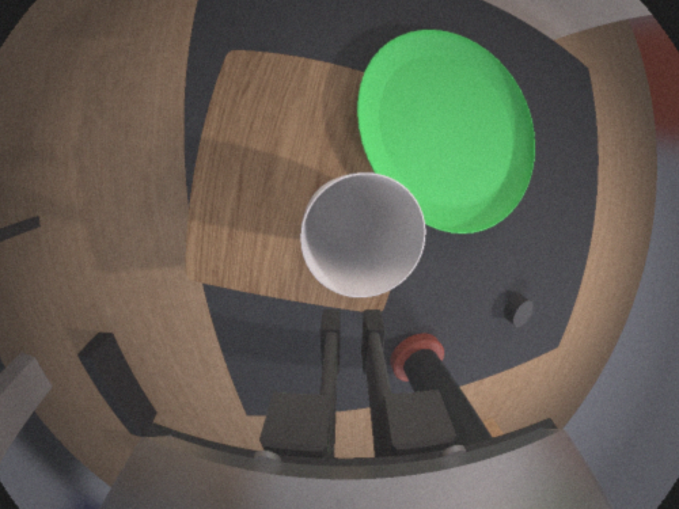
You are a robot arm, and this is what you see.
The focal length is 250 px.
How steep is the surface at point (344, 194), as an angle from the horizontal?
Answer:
1 degree
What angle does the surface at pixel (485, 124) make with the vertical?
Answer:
90 degrees
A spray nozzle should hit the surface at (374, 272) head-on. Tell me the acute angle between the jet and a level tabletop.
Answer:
2 degrees
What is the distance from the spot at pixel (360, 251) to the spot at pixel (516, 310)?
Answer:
12.2 inches
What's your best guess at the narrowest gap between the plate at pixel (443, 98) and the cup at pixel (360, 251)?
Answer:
0.6 inches
